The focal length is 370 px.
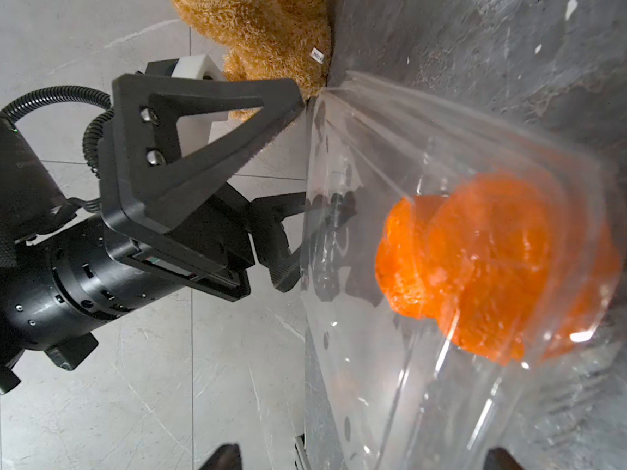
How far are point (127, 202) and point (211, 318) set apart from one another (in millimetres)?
513

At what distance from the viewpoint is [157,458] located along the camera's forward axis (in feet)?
2.013

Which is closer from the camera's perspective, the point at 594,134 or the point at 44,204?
the point at 594,134

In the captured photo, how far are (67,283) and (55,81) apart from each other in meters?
0.505

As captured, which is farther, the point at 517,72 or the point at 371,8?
the point at 371,8

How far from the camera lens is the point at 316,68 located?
1.412 feet

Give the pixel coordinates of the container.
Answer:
(426, 418)

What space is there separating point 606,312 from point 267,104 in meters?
0.146

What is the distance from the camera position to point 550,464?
4.92 inches

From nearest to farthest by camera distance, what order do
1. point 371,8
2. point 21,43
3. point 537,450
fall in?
point 537,450
point 371,8
point 21,43

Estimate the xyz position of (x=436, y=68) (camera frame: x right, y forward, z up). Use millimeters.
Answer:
(73, 213, 92)

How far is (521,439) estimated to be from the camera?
0.140 meters

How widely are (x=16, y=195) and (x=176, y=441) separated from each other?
533 mm

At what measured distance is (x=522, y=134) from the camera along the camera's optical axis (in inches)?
5.69

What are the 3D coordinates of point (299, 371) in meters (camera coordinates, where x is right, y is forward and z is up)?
(-0.022, 0.659, -0.230)

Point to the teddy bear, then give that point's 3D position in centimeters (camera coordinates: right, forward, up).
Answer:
[252,1], at (-5.0, 34.4, 19.1)

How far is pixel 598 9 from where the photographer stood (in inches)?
4.46

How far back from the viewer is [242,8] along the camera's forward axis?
0.341 m

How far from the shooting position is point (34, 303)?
208 mm
